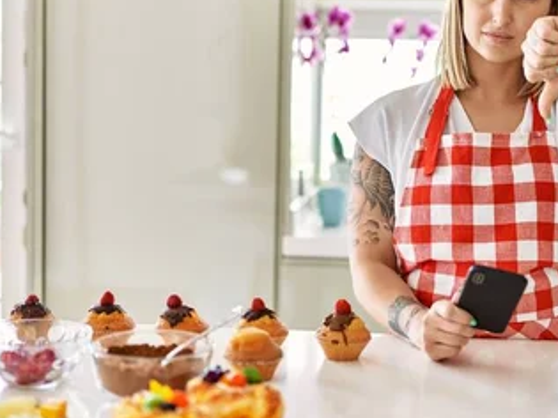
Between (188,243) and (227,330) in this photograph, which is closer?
(227,330)

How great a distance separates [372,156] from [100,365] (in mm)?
742

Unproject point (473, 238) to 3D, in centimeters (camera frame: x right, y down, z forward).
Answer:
(32, 5, 171)

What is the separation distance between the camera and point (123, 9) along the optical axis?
102 inches

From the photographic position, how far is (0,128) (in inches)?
113

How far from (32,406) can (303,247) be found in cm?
150

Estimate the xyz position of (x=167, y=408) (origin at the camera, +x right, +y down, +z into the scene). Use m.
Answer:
(-0.11, 0.20, 1.04)

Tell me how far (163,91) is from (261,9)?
1.05ft

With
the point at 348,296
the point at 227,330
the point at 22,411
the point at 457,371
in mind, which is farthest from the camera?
the point at 348,296

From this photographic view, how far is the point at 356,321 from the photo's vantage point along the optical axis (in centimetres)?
139

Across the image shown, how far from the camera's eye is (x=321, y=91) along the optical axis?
323 cm

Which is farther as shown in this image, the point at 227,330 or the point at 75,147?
the point at 75,147

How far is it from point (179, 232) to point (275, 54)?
51 centimetres

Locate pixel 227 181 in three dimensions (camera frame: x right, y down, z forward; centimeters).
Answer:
(-13, -7, 260)

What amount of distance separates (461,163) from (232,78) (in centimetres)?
97

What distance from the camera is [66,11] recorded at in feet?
8.58

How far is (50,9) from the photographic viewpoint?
103 inches

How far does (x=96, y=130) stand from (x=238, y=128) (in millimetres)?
364

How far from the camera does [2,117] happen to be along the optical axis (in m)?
2.85

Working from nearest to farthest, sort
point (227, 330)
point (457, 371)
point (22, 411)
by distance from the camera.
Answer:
1. point (22, 411)
2. point (457, 371)
3. point (227, 330)

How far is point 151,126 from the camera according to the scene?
262 cm

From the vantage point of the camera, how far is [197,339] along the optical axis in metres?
1.25

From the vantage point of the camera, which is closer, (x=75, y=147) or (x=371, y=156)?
(x=371, y=156)
